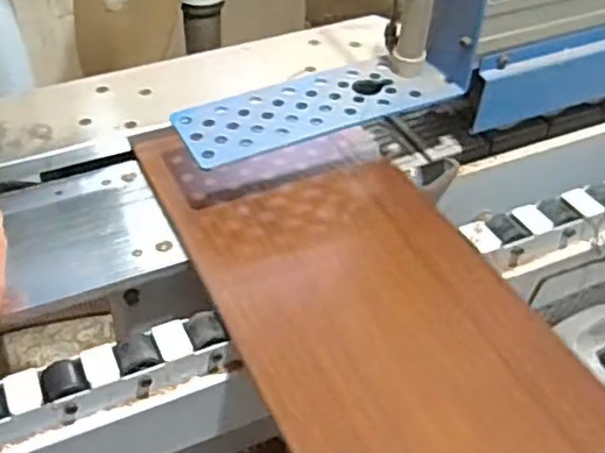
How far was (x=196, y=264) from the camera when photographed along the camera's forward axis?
51.4cm

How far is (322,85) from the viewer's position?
23.62 inches

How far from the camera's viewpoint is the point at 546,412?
1.450ft

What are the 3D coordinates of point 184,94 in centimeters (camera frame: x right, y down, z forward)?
(-10.9, -12.2, 65.9)

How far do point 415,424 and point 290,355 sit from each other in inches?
3.40

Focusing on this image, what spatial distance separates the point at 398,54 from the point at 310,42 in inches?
5.95

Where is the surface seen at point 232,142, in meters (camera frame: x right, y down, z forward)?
(-0.053, -0.064, 0.546)

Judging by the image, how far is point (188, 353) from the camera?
1.561 feet

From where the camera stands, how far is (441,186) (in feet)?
2.083

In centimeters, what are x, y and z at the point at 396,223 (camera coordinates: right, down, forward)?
(7.2, -0.3, 56.2)

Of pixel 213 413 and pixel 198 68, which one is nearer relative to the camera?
pixel 213 413

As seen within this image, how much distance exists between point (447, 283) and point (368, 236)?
0.229ft

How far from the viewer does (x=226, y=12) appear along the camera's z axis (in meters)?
2.514

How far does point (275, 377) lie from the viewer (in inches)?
17.58

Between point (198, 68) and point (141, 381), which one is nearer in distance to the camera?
point (141, 381)

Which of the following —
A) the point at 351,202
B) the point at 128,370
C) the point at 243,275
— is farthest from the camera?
the point at 351,202

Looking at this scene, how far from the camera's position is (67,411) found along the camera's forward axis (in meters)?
0.452

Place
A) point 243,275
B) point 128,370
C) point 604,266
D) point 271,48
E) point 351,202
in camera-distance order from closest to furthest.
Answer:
point 128,370, point 243,275, point 351,202, point 604,266, point 271,48

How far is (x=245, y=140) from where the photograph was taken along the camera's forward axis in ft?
1.797

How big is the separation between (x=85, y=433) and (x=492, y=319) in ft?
0.921

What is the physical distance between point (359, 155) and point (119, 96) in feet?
0.739

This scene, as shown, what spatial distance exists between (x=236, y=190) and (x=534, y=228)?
237 mm
